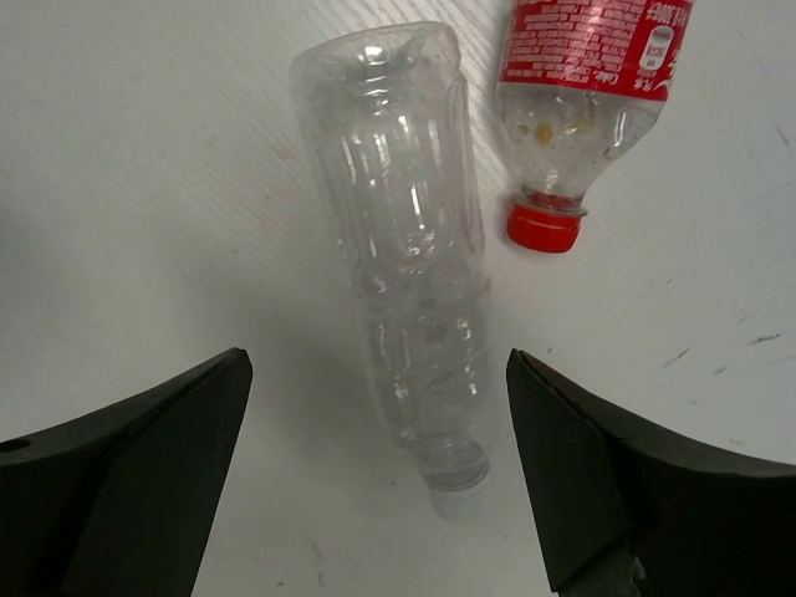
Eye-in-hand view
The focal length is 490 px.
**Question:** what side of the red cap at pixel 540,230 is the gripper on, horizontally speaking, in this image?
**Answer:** left

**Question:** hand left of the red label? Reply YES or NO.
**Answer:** YES

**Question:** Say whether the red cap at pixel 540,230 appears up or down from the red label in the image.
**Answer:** down

